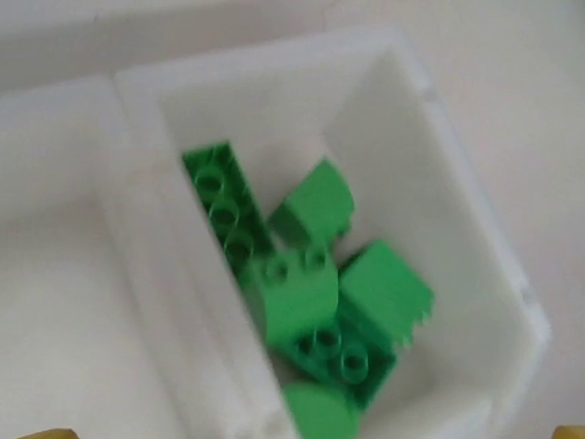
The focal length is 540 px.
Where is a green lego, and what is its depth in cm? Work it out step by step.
Location: (312, 216)
Endpoints: (286, 243), (346, 184)
Apparent span = √((346 − 286)² + (243 − 184)²) = 84 px
Physical span ≈ 3.8 cm
Distance from the camera = focal length × physical span ÷ apparent span = 540 × 3.8 ÷ 84 = 24.4 cm
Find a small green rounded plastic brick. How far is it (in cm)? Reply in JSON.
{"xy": [327, 420], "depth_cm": 21.0}
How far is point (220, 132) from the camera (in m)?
0.222
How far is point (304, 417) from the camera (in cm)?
20.7
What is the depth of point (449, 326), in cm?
24.3
